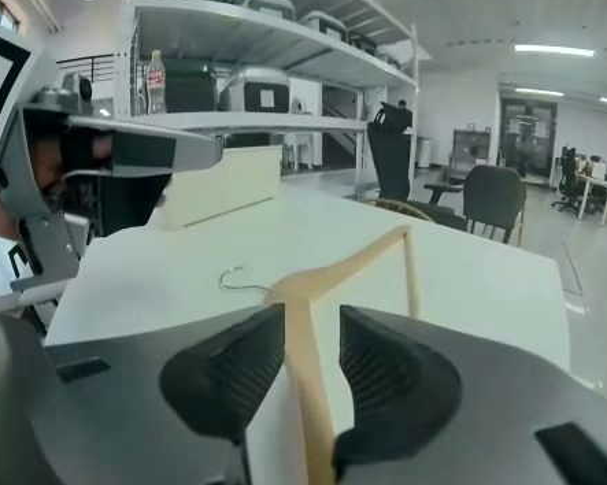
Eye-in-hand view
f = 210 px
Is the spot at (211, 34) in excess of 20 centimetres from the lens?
Yes.

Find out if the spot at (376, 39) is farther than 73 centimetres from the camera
Yes.

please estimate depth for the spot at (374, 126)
95.1 centimetres.

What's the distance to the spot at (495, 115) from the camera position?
282.2 centimetres.

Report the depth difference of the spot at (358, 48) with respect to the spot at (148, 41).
41.3 centimetres.

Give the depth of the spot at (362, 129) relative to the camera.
104.3 centimetres.

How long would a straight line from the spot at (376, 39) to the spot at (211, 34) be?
144.8 centimetres.

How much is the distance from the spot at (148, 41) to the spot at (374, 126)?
119.3 centimetres.

